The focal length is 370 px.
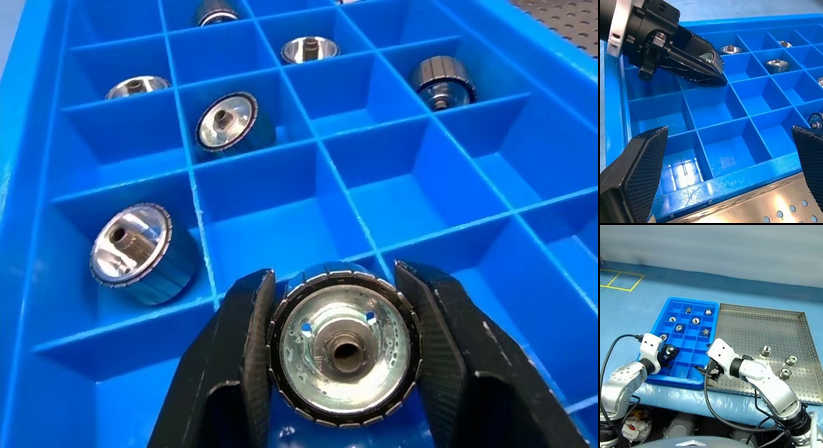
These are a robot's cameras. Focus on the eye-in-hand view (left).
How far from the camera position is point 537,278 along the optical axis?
117mm

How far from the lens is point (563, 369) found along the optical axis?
0.114m

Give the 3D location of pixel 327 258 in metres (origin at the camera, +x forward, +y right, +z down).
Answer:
(0.151, 0.011, 0.013)

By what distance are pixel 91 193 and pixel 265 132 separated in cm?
7.6

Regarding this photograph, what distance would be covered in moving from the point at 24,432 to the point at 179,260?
63mm

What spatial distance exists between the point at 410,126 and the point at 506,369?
113mm

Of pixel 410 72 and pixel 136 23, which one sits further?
pixel 136 23

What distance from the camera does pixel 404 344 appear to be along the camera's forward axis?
92 mm

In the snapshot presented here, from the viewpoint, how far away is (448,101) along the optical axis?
0.588 feet

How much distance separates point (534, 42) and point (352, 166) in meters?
0.093

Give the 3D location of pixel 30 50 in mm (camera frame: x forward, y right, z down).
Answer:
(158, -117, -77)

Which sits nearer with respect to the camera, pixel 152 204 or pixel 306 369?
pixel 306 369

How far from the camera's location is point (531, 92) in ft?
0.524

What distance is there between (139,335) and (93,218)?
0.057 metres

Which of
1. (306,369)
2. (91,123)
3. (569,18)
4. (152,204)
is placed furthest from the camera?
(569,18)

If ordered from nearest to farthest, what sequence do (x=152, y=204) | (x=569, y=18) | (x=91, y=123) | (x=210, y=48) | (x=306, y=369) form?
(x=306, y=369) → (x=152, y=204) → (x=91, y=123) → (x=210, y=48) → (x=569, y=18)

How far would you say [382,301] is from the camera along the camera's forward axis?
9.4 centimetres

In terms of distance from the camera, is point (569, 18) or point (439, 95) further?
point (569, 18)

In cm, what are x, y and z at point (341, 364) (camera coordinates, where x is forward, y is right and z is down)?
(9.2, 1.0, 3.4)

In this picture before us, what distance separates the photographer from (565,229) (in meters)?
0.147

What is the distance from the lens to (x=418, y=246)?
0.385ft

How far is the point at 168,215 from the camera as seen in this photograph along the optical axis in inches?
5.22
